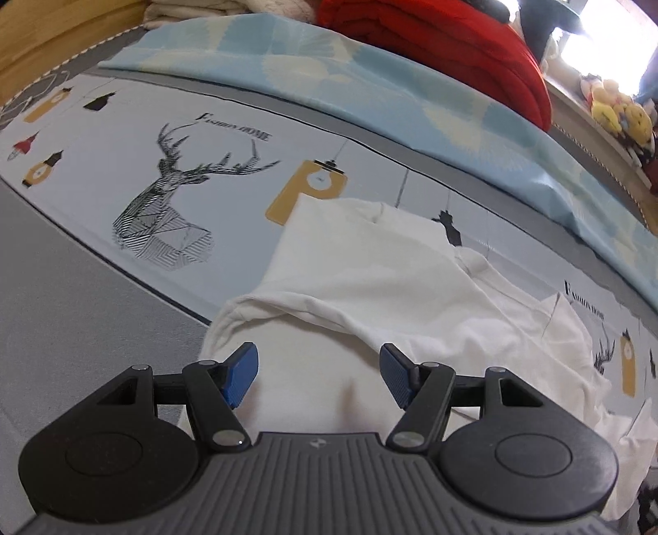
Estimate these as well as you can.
Q: Report the point-to-point distance between point [114, 131] and point [448, 161].
a. 21.2 in b. 49.2 in c. 32.3 in
A: a
Q: How far does the camera sit from point [281, 491]?
a. 3.9 in b. 1.8 in
A: b
Q: Need depth of point [496, 288] from the camera.
a. 13.2 in b. 8.0 in
A: a
Q: How far from point [322, 154] is point [111, 167]?
a. 4.2 in b. 6.9 in c. 11.4 in d. 2.6 in
A: c
Q: Do you think point [477, 258] or point [448, 161] is closer to the camera?
a. point [477, 258] b. point [448, 161]
A: a
